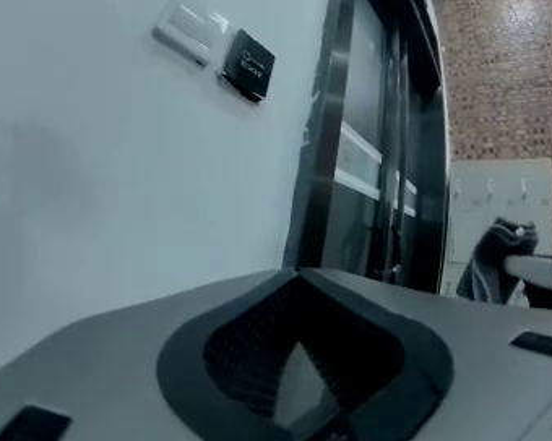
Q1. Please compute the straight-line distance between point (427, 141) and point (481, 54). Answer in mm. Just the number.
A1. 1271

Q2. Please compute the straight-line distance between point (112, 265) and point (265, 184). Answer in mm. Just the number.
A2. 229

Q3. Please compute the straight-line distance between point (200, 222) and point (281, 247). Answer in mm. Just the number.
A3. 152

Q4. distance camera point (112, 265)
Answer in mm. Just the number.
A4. 246

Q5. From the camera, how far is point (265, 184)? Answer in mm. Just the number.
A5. 377

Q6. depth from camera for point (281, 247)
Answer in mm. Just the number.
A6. 418

